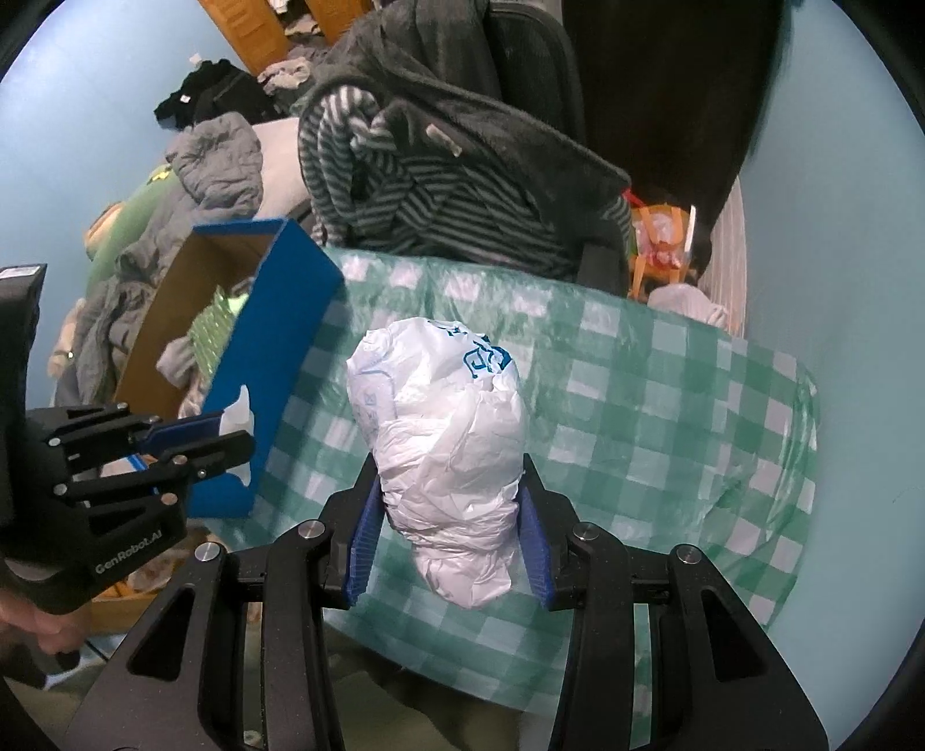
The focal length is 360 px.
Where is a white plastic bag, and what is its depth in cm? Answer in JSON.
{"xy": [435, 397], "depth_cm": 10.5}
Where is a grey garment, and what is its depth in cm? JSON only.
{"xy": [217, 160], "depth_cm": 93.6}
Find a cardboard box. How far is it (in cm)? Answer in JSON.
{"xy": [296, 282], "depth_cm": 33.1}
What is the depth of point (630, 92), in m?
0.591
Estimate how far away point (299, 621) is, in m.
0.050
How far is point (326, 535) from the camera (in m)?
0.076
